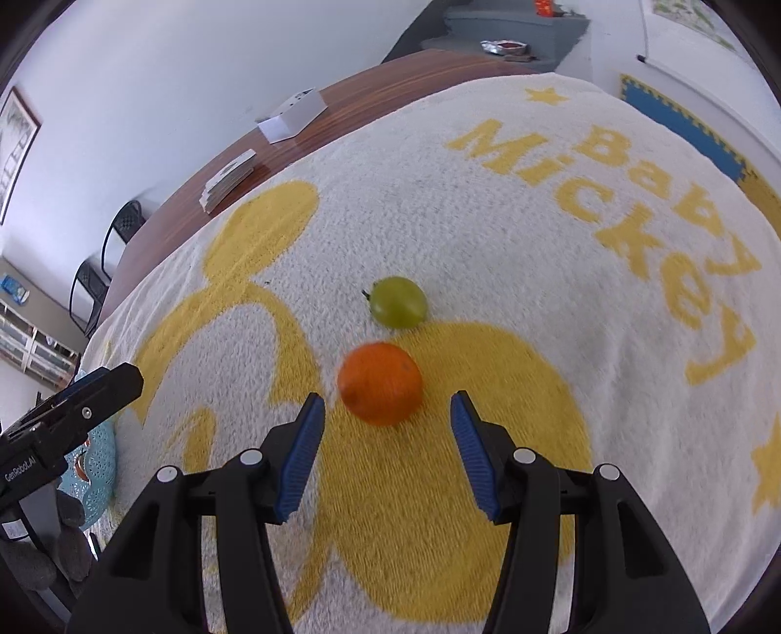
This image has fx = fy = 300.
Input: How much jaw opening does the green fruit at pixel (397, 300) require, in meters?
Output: 0.029
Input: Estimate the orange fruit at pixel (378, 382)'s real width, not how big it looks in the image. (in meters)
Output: 0.036
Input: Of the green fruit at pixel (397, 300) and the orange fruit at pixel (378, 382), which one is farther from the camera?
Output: green fruit
